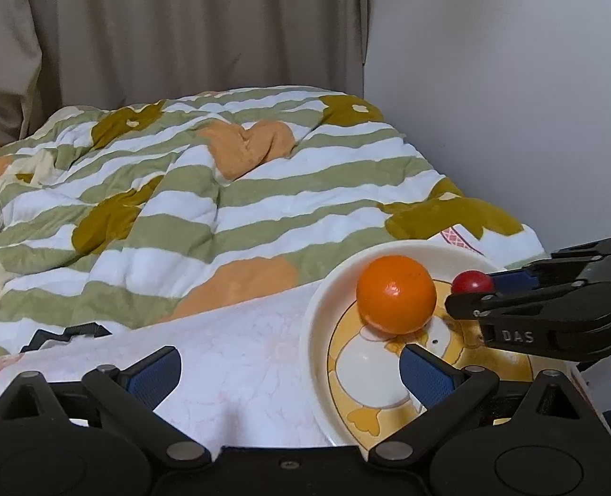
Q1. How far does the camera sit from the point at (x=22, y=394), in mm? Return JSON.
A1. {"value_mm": 68}

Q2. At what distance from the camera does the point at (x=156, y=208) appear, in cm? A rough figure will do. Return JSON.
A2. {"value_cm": 55}

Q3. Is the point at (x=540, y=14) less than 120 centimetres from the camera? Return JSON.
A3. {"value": true}

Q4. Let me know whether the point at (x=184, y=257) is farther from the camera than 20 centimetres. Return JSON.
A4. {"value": true}

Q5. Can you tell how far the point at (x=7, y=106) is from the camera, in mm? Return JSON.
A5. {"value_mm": 784}

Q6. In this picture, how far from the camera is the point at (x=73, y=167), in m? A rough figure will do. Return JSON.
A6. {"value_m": 0.74}

